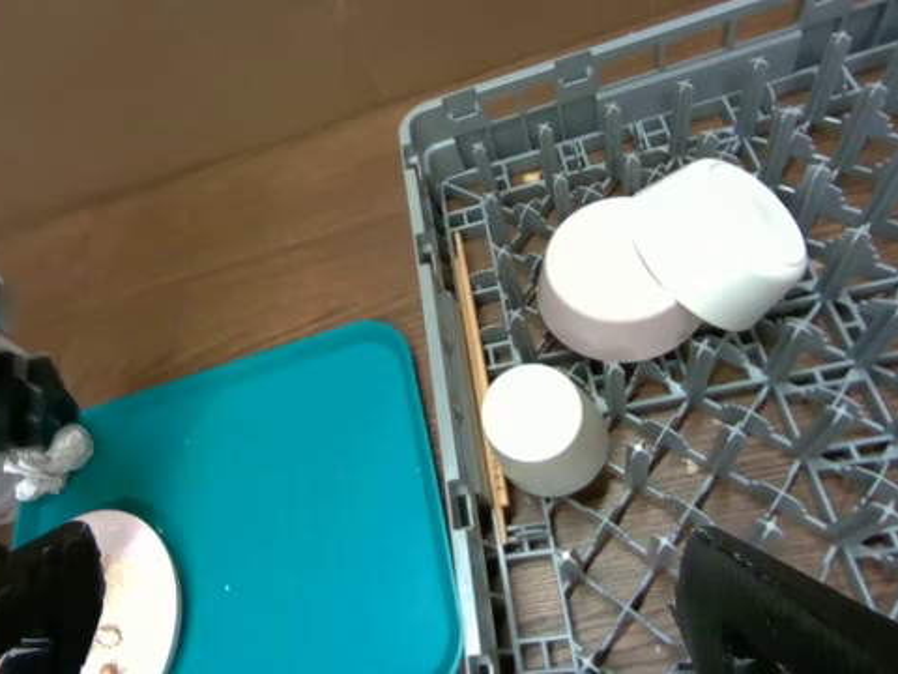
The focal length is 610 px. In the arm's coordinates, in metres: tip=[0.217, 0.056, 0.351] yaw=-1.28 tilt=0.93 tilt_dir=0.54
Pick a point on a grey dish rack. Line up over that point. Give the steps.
Grey dish rack: pixel (855, 382)
Going straight down, the gripper lands at: (560, 619)
Error right in the image ~ 0.205 m
Error up in the image ~ 0.139 m
Image right, in the arm's axes = (cos(yaw), sin(yaw)) = (cos(-1.28), sin(-1.28)) = (0.287, -0.958)
Image up, in the arm's axes = (-sin(yaw), cos(yaw)) = (0.958, 0.287)
Move = error right * image right + error up * image up = 0.205 * (0.287, -0.958) + 0.139 * (0.958, 0.287) = (0.192, -0.156) m
Target = tip + move = (0.217, 0.056) + (0.192, -0.156) = (0.409, -0.100) m
Length of the move = sqrt(0.192**2 + (-0.156)**2) = 0.247 m
Lined up already (within 0.02 m)? 0.247 >= 0.02, so no
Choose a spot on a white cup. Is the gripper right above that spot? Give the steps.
White cup: pixel (539, 414)
Going straight down, the gripper lands at: (560, 619)
Error right in the image ~ 0.010 m (measured in the arm's xy plane; from this camera angle, the point appears left of the landing spot)
Error up in the image ~ 0.102 m
Image right, in the arm's axes = (cos(yaw), sin(yaw)) = (cos(-1.28), sin(-1.28)) = (0.287, -0.958)
Image up, in the arm's axes = (-sin(yaw), cos(yaw)) = (0.958, 0.287)
Move = error right * image right + error up * image up = 0.010 * (0.287, -0.958) + 0.102 * (0.958, 0.287) = (0.101, 0.020) m
Target = tip + move = (0.217, 0.056) + (0.101, 0.020) = (0.318, 0.076) m
Length of the move = sqrt(0.101**2 + 0.020**2) = 0.103 m
Lined up (within 0.02 m)? 0.103 >= 0.02, so no
